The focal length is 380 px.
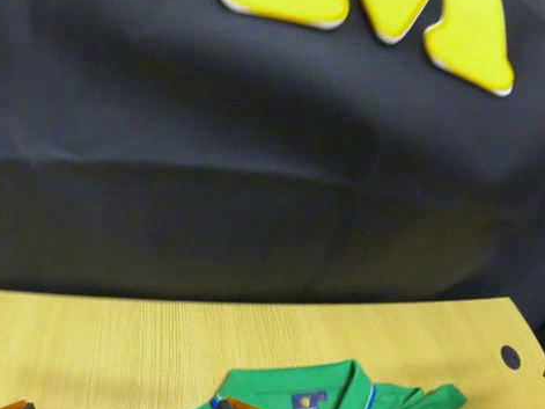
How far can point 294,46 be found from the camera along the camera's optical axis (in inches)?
11.38

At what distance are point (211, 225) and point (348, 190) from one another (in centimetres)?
14.3

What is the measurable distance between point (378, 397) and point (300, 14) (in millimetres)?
388

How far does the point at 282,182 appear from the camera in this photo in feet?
1.125

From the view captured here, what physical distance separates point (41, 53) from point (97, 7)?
6.3 centimetres

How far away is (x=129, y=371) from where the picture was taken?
0.270 metres

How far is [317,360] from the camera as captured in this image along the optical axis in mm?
345

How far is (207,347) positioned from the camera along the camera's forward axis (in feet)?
1.057

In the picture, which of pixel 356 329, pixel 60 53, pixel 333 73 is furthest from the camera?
pixel 356 329

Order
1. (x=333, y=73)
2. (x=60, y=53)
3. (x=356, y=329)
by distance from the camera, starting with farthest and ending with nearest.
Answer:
1. (x=356, y=329)
2. (x=333, y=73)
3. (x=60, y=53)

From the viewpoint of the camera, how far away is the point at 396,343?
1.302 feet

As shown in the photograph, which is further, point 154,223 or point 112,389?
point 154,223

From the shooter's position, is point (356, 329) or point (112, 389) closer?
point (112, 389)

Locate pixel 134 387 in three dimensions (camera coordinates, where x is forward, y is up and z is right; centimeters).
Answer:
(25.6, -17.3, -10.6)

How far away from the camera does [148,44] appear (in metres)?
0.258

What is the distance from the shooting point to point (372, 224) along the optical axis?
1.306ft

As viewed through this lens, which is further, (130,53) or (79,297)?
(79,297)

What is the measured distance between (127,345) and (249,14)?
0.346m

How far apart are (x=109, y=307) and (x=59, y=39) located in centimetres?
29.1

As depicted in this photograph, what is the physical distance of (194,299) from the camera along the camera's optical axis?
398mm

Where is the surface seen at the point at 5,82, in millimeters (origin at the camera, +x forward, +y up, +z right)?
(230, 126, -200)

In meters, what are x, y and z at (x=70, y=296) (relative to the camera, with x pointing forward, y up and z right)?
(0.349, -0.113, -0.220)

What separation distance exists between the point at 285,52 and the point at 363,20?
9.2 cm
